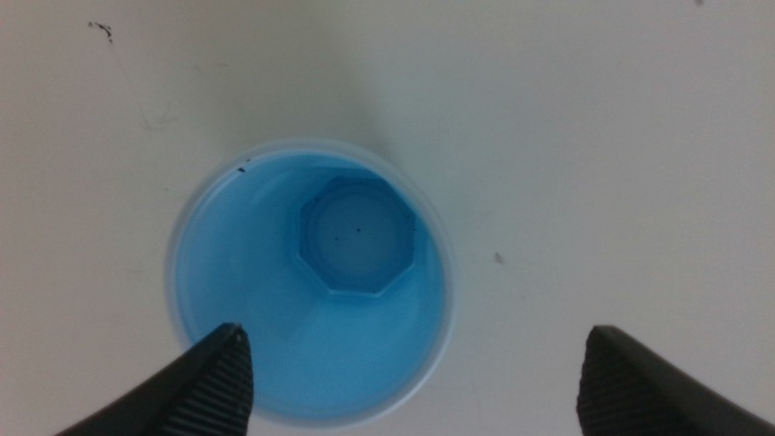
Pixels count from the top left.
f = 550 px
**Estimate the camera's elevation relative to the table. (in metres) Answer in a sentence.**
The camera is 0.207 meters above the table.

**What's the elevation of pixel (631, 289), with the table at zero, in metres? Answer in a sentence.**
Pixel (631, 289) is 0.000 meters above the table.

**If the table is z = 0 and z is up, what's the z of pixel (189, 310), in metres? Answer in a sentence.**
Relative to the table, the height of pixel (189, 310) is 0.074 meters.

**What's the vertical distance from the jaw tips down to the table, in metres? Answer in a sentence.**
To bring its tips level with the table, the hand must descend 0.092 meters.

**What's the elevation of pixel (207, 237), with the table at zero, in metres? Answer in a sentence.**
Pixel (207, 237) is 0.062 meters above the table.

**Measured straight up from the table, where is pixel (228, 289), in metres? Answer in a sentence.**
Relative to the table, the height of pixel (228, 289) is 0.056 meters.

